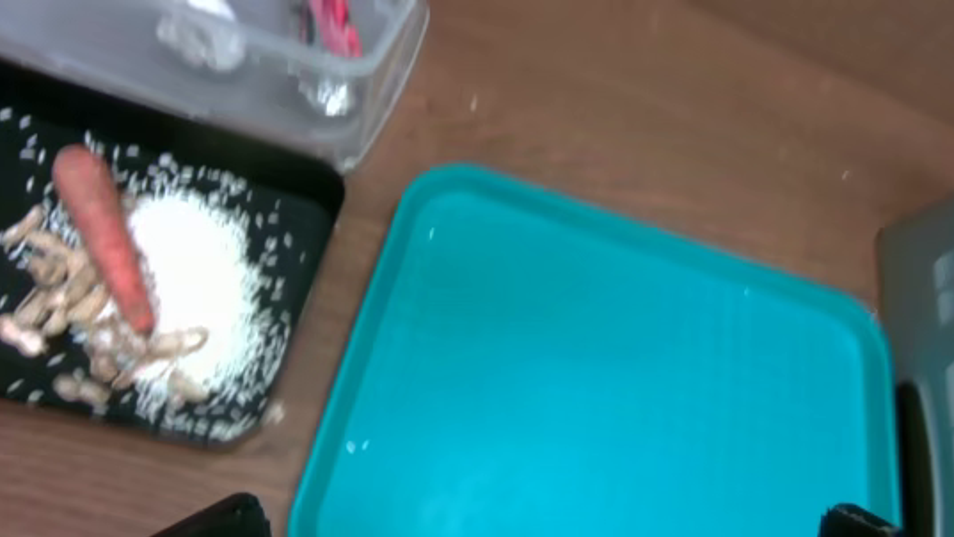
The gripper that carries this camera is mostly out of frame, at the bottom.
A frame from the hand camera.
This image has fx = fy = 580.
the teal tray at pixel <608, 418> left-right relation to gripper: right
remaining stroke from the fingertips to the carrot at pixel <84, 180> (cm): 26.0
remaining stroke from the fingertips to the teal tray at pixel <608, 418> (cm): 26.0
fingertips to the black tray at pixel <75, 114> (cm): 42.3
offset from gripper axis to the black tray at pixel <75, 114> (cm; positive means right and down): -29.2, -3.1
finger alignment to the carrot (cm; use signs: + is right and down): -26.6, 0.0
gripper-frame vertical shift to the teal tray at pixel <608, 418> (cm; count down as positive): 16.4
